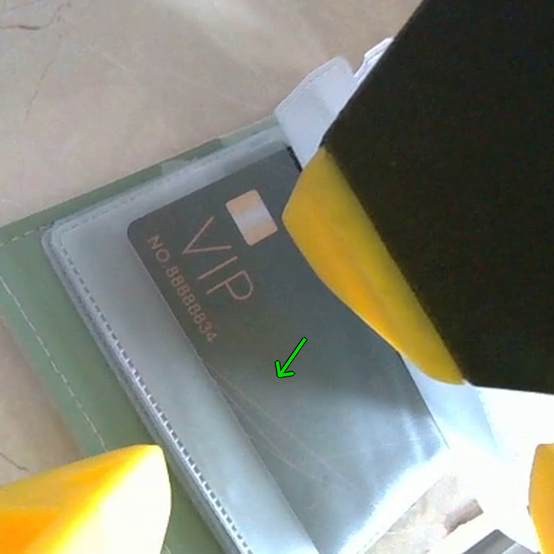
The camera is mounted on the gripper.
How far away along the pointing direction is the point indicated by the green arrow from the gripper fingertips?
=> 3.6 cm
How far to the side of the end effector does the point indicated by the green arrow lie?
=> left: 1.5 cm
